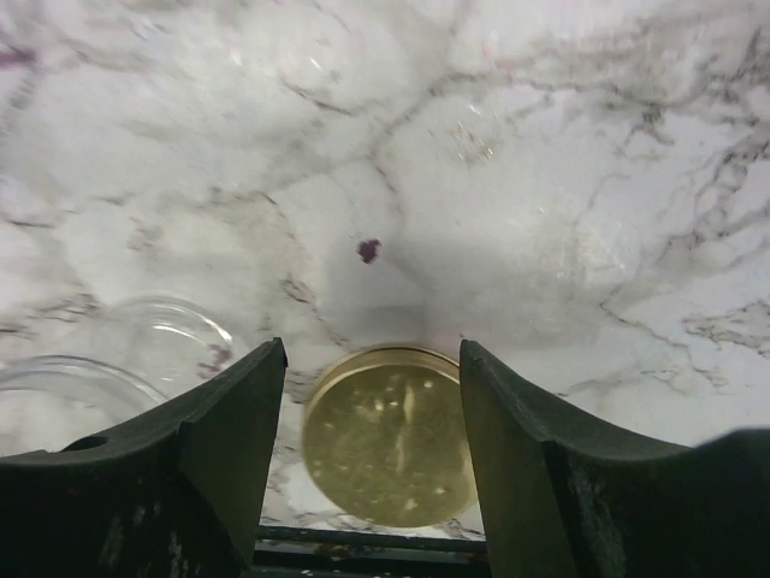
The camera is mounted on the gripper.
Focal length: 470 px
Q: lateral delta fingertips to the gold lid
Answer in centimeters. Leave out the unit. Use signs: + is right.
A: +0.5
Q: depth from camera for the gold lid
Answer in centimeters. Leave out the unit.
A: 19.2
